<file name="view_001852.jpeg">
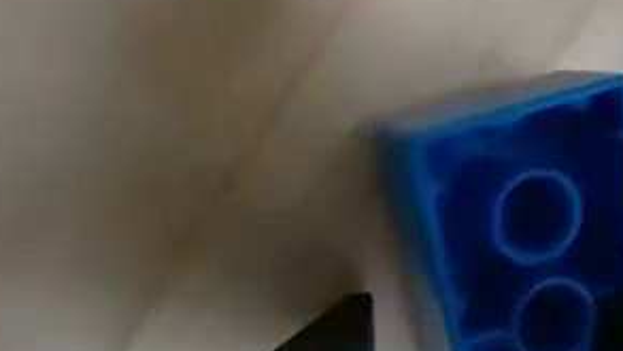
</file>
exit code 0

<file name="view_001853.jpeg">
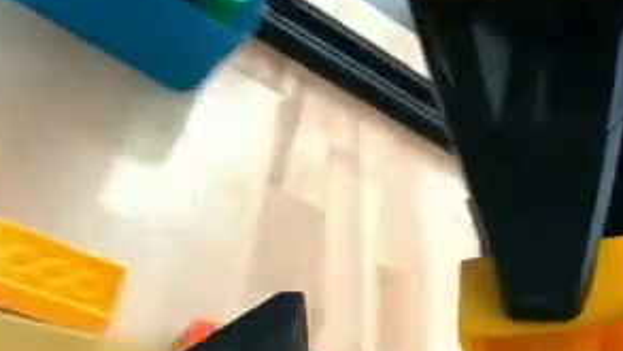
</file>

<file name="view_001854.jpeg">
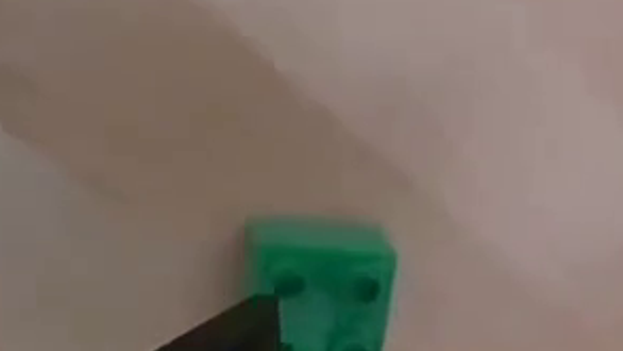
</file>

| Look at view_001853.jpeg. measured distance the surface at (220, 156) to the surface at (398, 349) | 7.0 inches. |
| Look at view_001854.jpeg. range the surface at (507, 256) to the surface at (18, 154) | 4.6 inches. |
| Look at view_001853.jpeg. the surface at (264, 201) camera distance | 18.8 inches. |
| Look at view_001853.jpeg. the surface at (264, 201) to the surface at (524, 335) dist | 14.8 inches. |
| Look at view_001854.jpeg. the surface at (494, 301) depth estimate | 6.9 inches. |
